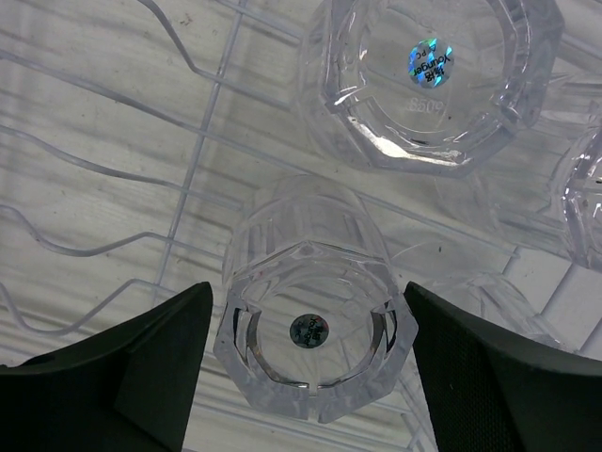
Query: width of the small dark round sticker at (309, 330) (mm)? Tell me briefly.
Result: Close to 13 millimetres.
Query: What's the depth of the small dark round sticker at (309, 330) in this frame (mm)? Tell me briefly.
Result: Looks like 123 millimetres.
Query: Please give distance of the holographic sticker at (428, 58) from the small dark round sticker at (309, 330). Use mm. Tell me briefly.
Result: ~89 millimetres
